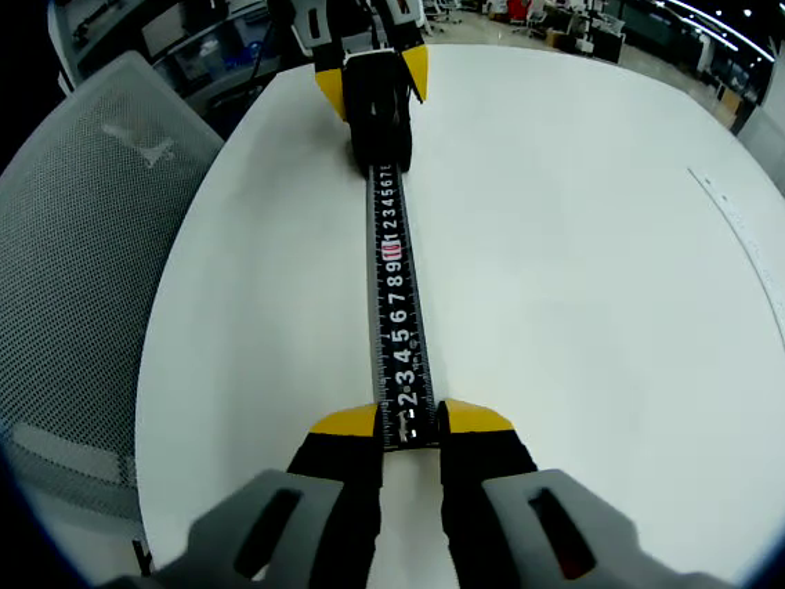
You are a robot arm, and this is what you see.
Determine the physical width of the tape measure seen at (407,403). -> To grasp the tape measure seen at (407,403), the gripper must open about 2.3 centimetres.
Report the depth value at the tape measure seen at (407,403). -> In this image, the depth of the tape measure seen at (407,403) is roughly 11.3 centimetres.
